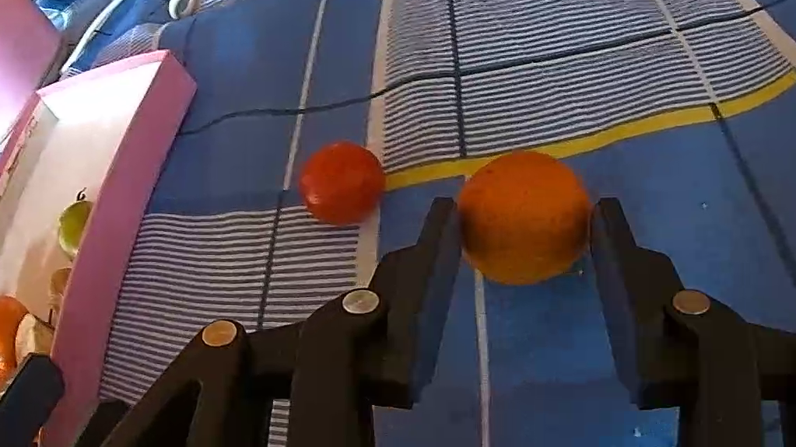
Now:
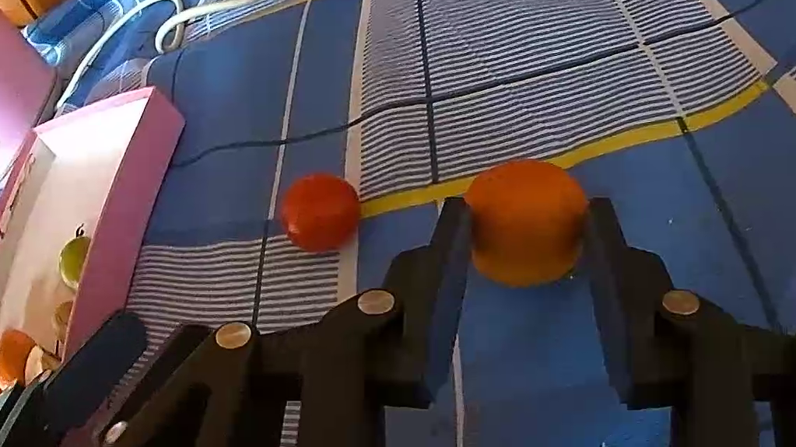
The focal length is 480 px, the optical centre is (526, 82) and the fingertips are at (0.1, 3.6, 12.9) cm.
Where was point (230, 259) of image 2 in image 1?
[241, 229]
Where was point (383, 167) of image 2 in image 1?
[409, 139]
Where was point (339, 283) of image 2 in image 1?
[358, 257]
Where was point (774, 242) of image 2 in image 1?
out of view
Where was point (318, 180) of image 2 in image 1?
[339, 150]
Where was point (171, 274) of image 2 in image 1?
[177, 244]
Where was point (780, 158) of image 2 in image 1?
out of view
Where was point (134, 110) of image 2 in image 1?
[143, 75]
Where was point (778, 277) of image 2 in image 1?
out of view
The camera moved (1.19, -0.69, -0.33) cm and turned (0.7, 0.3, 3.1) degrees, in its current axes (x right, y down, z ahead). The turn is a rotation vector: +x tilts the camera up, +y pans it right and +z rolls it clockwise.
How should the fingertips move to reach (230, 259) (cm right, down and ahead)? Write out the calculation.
Same point in image 1: (241, 229)
Lens distortion: too large to triangulate
Depth: about 16.5 cm
Right of the camera: about -12.5 cm
Down from the camera: about 7.5 cm
Offset = (right, down, depth) - fingertips = (-12.5, 7.5, 16.5) - (0.1, 3.6, 12.9) = (-12.6, 3.9, 3.6) cm
Between the fingers? no
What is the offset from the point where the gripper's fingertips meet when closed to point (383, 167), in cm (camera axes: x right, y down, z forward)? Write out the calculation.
Same point in image 1: (409, 139)
Lens distortion: too large to triangulate
Depth: about 18.6 cm
Right of the camera: about -5.8 cm
Down from the camera: about 3.4 cm
Offset = (right, down, depth) - fingertips = (-5.8, 3.4, 18.6) - (0.1, 3.6, 12.9) = (-5.9, -0.2, 5.7) cm
Between the fingers? no
